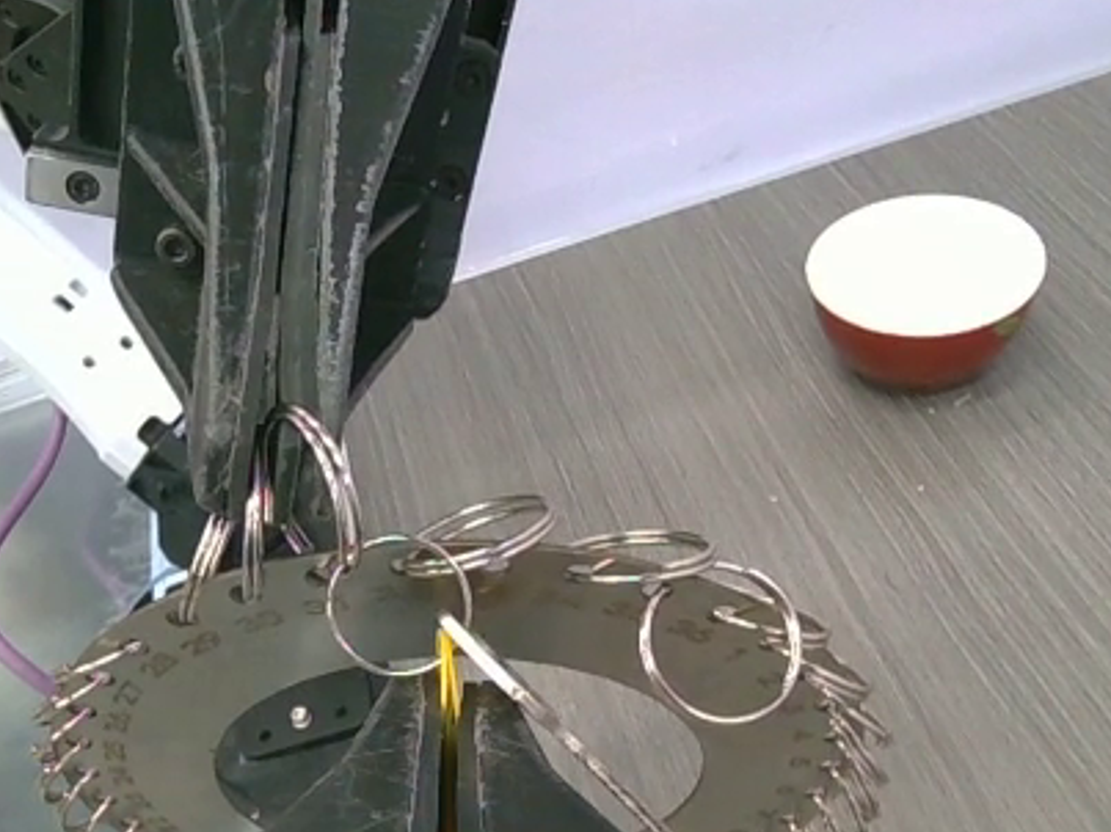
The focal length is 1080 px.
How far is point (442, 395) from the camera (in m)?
0.67
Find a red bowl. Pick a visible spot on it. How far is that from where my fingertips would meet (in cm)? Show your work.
Where the fingertips would meet: at (458, 705), depth ≈ 14.9 cm
Red bowl: at (924, 285), depth ≈ 57.3 cm
Forward = object depth - fingertip depth = 57.3 - 14.9 = 42.4 cm
Right of the fingertips ≈ 24.1 cm
Down from the fingertips ≈ -17.3 cm
Distance = √(forward² + right² + down²) = √(42.4² + 24.1² + (-17.3)²) = 51.7 cm
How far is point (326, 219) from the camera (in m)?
0.14
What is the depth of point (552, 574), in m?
0.15
